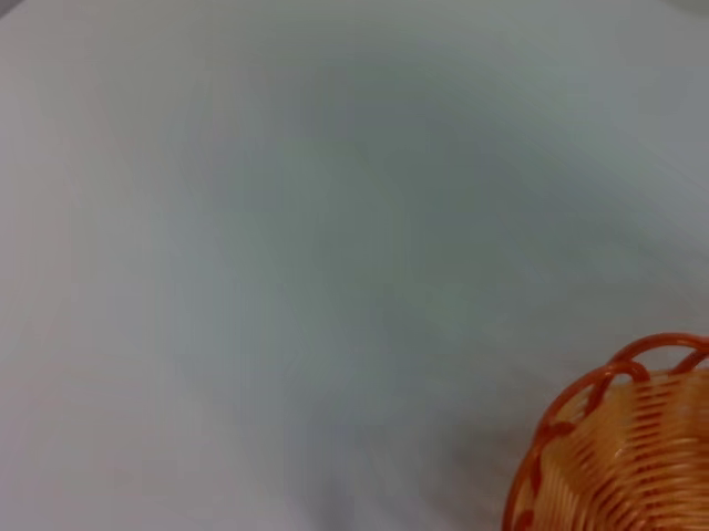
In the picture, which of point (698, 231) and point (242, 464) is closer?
point (242, 464)

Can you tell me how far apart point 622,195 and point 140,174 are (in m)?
0.176

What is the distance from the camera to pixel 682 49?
10.78 inches

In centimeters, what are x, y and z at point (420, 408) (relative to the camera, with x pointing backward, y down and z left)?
(-21.8, 4.5, -2.4)

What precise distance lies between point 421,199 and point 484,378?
6.9 centimetres

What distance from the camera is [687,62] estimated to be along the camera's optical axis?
271 millimetres

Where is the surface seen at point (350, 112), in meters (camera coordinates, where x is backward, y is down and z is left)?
(-0.261, -0.060, -0.001)

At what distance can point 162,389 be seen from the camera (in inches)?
8.64

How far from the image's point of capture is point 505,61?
0.887 ft

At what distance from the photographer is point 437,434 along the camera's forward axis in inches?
8.47

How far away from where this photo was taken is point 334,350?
8.86 inches

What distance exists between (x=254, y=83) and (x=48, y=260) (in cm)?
10.1

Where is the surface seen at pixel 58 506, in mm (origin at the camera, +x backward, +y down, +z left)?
(-206, 72, 87)

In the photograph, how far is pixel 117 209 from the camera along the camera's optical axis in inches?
9.59

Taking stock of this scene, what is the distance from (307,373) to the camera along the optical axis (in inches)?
8.74

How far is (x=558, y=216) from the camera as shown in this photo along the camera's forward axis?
245 millimetres

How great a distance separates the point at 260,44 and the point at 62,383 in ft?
0.488

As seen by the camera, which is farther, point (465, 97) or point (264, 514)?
point (465, 97)

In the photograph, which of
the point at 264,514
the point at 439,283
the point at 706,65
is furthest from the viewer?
the point at 706,65

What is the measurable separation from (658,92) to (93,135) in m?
0.217

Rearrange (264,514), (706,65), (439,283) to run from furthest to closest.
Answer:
(706,65) > (439,283) > (264,514)

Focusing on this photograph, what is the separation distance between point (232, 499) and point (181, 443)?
24mm
